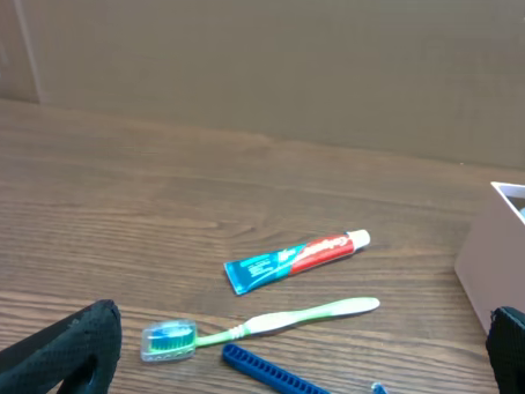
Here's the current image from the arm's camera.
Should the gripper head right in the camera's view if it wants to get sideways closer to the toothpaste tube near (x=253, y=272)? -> no
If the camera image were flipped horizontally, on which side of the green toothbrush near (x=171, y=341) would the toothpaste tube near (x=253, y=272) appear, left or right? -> left
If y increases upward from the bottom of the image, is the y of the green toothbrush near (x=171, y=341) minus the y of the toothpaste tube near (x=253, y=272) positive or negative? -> negative
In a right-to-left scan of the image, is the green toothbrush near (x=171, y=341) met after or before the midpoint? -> after
